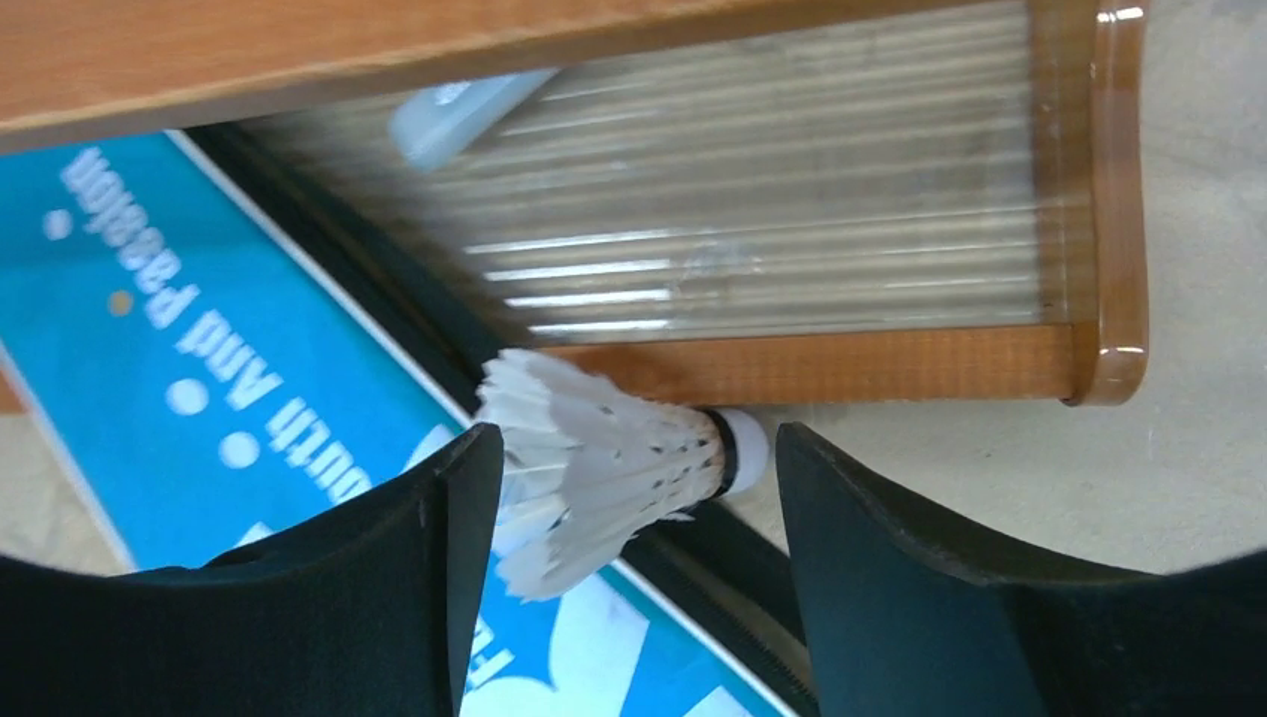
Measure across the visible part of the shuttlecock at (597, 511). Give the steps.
Real span: about 4.8 cm
Edges: (576, 583), (631, 397)
Apparent span = sqrt((631 - 576)^2 + (583 - 397)^2) = 194 px
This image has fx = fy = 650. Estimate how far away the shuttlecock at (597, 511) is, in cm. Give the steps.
Depth = focal length * real span / apparent span = 650 * 4.8 / 194 = 16.1 cm
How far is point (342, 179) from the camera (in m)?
0.245
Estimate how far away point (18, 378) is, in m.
0.238
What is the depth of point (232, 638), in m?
0.052
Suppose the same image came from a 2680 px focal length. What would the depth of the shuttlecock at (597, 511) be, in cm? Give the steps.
Depth = focal length * real span / apparent span = 2680 * 4.8 / 194 = 66.3 cm
